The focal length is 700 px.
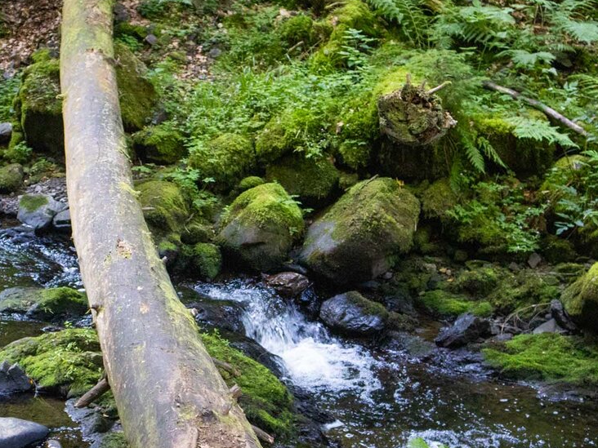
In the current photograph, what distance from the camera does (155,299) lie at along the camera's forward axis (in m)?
3.75

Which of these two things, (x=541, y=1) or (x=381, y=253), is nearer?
(x=381, y=253)

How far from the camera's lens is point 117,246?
13.9 ft

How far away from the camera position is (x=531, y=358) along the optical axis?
18.9ft

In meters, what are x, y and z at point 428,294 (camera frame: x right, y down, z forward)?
(1.13, 0.63, 6.50)

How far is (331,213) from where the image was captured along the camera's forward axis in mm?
6784

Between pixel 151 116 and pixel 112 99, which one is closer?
pixel 112 99

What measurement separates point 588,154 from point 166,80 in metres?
4.68

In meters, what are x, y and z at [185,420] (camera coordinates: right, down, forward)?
(-0.47, 0.81, 2.86)

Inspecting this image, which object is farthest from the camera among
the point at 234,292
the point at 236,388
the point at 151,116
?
the point at 151,116

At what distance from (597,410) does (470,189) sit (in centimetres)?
257

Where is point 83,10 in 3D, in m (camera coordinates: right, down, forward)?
(-2.50, -2.49, 7.88)

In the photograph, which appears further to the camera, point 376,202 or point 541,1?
point 541,1

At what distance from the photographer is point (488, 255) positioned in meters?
6.91

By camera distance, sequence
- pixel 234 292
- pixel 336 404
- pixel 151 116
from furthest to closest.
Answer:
pixel 151 116 → pixel 234 292 → pixel 336 404

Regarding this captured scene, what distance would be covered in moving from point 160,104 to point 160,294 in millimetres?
4798

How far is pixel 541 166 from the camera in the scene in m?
7.50

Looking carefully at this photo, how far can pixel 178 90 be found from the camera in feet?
27.6

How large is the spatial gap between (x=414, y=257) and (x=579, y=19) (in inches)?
175

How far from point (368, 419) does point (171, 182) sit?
127 inches

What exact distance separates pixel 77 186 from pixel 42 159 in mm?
2950

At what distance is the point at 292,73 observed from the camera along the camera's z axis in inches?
322

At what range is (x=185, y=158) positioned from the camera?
7653 mm
